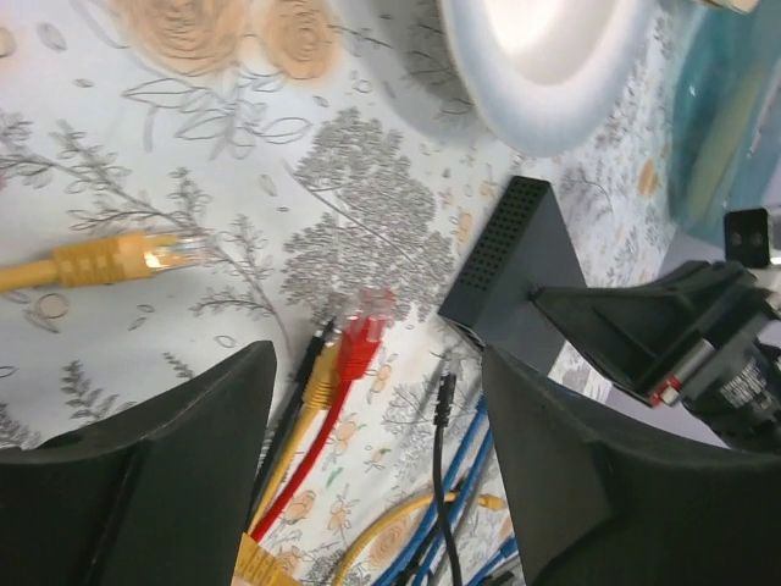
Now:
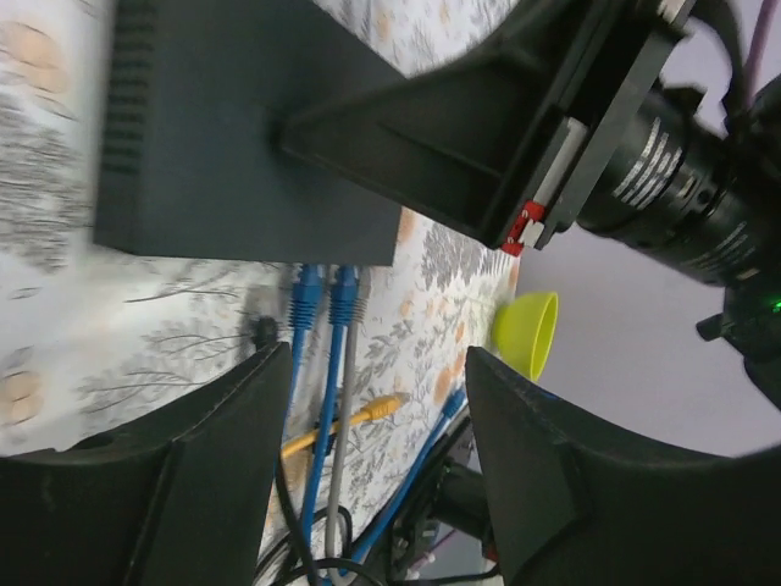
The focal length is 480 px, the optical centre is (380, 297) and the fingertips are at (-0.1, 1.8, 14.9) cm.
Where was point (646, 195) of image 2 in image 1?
[740, 400]
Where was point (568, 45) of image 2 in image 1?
[711, 303]
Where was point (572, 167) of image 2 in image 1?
[702, 366]
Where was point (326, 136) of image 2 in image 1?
[562, 304]
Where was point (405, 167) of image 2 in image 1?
[599, 333]
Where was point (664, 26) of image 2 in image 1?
[769, 310]
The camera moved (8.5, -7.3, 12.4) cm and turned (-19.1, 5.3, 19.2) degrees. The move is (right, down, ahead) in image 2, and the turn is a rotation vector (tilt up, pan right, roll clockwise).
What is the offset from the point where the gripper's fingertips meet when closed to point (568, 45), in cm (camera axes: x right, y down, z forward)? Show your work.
Match in image 1: (711, 303)
Lens distortion: too large to triangulate
Depth by eye ≈ 15.5 cm
Right of the camera = (x - centre x) * depth / focal length = (568 - 380) * 15.5 / 480 = 6.1 cm
Down from the camera = (y - centre y) * depth / focal length = (45 - 297) * 15.5 / 480 = -8.1 cm
Offset = (right, down, depth) - fingertips = (6.1, -8.1, 15.5) - (-0.1, 1.8, 14.9) = (6.2, -9.9, 0.6) cm
Between the fingers? no
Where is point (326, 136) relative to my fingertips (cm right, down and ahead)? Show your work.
Match in image 1: (562, 304)
Lens distortion: small
Corrected for the turn = (562, 304) rotated by (19.1, -5.3, -19.2) degrees = (489, 87)
Disparity in x = 489 - 326 = 163 px
Pixels from centre = 489 - 380 = 109 px
Depth = (focal length * move right - pixels from centre * move ahead) / disparity = (480 * 8.5 - 109 * 12.4) / 163 = (4080 - 1351.6) / 163 = 2728.4 / 163 = 16.7 cm
Right of the camera = (x - centre x) * depth / focal length = (326 - 380) * 16.7 / 480 = -1.9 cm
Down from the camera = (y - centre y) * depth / focal length = (136 - 297) * 16.7 / 480 = -5.6 cm
Offset = (right, down, depth) - fingertips = (-1.9, -5.6, 16.7) - (-0.1, 1.8, 14.9) = (-1.8, -7.4, 1.8) cm
Between the fingers? no
